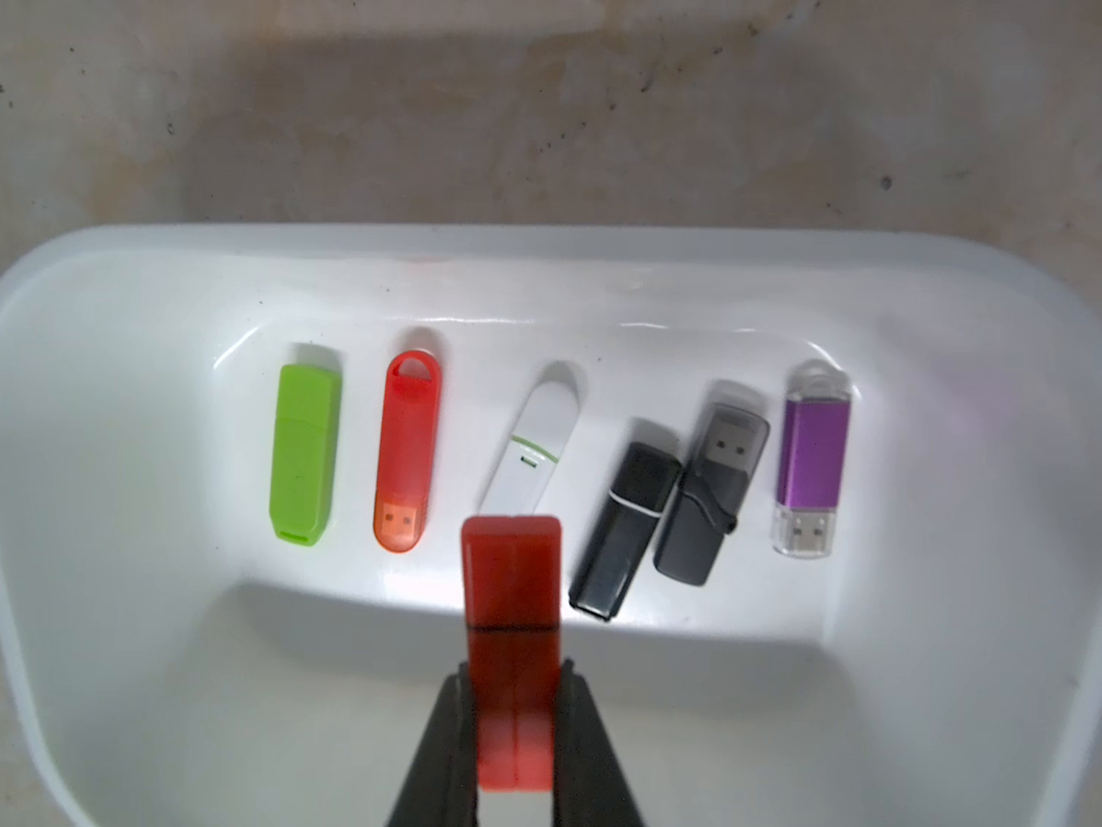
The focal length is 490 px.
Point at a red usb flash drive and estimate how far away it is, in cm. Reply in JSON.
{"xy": [414, 373], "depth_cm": 15.5}
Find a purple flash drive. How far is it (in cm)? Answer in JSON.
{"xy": [820, 388], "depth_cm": 14.4}
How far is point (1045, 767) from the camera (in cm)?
10.3
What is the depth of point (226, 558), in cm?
17.0
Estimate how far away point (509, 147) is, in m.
0.144
